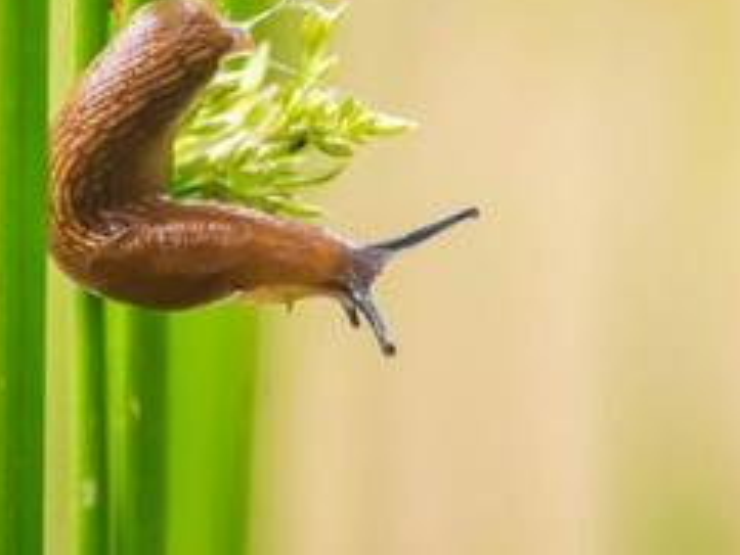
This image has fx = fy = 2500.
[request] How far back from the lens is the spot at (155,62)? I need it in millimetres. No need to be exact.
[reply] roughly 143 mm
[request] Can you estimate how far the brown slug at pixel (185,231) is from the spot at (465,366)? I need it in millimetres. No need to be exact.
[reply] roughly 54 mm
[request] Where along the depth axis is the plant sprout at pixel (256,87), counting from the camera? I need it in millimetres. No need to be exact.
[reply] roughly 148 mm
